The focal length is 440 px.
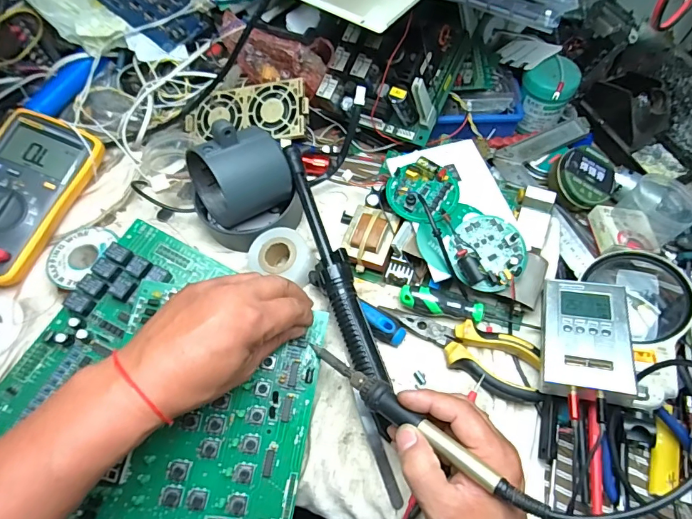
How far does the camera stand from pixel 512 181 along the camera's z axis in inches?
18.84

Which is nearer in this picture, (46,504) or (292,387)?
(46,504)

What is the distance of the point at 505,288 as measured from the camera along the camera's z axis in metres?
0.396

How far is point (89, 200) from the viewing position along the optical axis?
1.678 feet

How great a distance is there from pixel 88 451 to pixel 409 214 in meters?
0.305

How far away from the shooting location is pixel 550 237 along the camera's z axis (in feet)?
1.411

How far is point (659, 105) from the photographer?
18.63 inches

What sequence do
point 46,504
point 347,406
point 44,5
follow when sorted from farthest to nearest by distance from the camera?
point 44,5 → point 347,406 → point 46,504

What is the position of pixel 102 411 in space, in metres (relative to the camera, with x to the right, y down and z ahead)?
(-0.143, 0.090, 0.271)

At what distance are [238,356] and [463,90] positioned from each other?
388 millimetres

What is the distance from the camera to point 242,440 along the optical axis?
360 millimetres

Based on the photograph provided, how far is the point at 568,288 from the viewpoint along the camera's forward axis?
15.16 inches

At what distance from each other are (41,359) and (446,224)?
14.72 inches

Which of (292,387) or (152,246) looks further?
(152,246)

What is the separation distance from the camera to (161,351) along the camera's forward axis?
29.1 centimetres

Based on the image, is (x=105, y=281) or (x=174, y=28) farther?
(x=174, y=28)

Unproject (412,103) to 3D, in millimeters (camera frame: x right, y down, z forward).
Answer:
(68, -158, 442)

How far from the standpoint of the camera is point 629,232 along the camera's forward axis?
0.436 metres

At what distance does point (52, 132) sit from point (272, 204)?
0.250 m

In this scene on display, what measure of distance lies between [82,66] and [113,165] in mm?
132

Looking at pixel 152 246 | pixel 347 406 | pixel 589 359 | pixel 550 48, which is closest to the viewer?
pixel 589 359

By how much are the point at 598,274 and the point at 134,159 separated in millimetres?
514

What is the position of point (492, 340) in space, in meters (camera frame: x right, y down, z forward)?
(0.132, 0.073, 0.387)
